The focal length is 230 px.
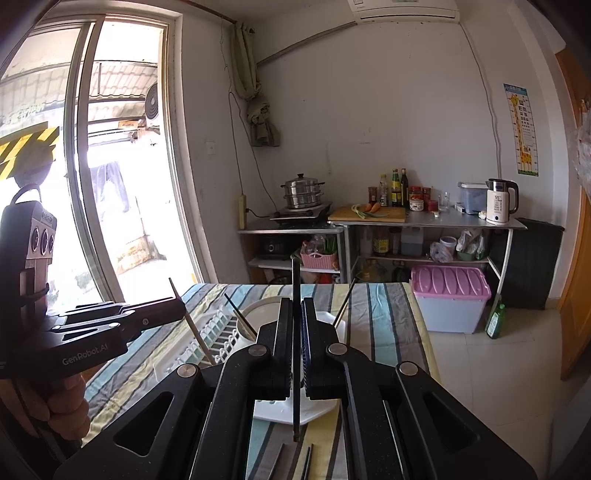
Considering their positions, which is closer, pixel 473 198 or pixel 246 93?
pixel 473 198

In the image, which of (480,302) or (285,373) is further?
(480,302)

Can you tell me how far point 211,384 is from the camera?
67 millimetres

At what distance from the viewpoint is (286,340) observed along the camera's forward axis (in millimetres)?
86

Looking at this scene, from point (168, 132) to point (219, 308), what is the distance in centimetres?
112.8

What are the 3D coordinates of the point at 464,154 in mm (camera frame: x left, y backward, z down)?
(-1145, -1116, -626)

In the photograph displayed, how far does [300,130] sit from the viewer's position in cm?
157.3

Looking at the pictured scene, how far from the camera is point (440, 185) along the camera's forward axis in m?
1.269

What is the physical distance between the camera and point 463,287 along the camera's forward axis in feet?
3.456

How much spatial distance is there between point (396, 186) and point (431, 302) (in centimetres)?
77.9

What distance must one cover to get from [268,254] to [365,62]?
5.321 ft

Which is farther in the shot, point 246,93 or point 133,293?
point 133,293

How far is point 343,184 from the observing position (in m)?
1.589

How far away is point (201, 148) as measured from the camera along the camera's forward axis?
120.8 centimetres

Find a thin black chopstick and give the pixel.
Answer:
(296, 351)

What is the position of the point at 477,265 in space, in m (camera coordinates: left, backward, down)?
(-1.275, -1.197, 0.123)

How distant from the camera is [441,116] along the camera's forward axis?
1.098 metres

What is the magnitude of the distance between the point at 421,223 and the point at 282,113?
51.32 inches
